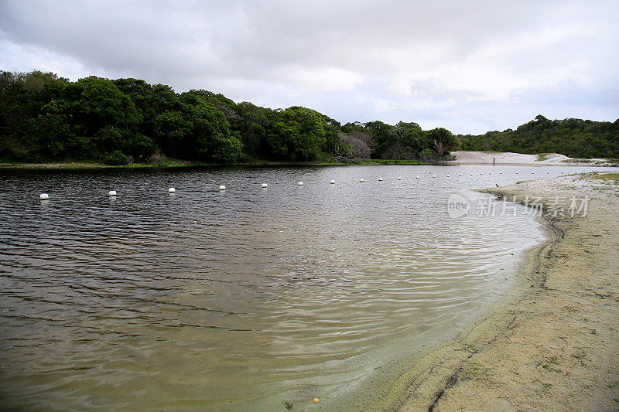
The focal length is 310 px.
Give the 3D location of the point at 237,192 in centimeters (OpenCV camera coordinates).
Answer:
(-523, -95, 2272)

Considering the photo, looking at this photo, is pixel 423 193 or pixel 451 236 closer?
pixel 451 236

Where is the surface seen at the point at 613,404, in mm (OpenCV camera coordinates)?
(2872, 1876, 2965)

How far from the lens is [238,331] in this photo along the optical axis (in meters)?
4.79

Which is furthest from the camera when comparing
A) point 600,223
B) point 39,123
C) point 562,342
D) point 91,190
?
point 39,123

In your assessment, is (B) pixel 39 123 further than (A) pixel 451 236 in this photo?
Yes

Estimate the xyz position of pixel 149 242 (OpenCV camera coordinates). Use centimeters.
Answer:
(-510, 116, 1004)

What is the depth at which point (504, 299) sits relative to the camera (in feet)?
18.6

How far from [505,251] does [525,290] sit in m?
3.04

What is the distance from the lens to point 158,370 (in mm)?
3893

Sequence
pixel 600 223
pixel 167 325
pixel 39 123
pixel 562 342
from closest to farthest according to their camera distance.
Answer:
pixel 562 342
pixel 167 325
pixel 600 223
pixel 39 123

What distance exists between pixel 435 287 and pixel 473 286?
2.64 ft

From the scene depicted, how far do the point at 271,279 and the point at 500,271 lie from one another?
5171 millimetres

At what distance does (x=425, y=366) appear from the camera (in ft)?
12.4

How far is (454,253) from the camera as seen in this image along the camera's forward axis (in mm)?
8594

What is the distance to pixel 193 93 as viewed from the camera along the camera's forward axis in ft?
199

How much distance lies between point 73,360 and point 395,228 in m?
10.0

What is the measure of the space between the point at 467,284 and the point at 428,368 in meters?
3.30

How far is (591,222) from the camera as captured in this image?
1084 cm

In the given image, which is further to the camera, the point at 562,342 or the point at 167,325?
the point at 167,325

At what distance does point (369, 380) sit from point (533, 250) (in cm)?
737

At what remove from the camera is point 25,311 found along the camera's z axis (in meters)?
5.55

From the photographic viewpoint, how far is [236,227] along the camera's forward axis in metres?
11.9
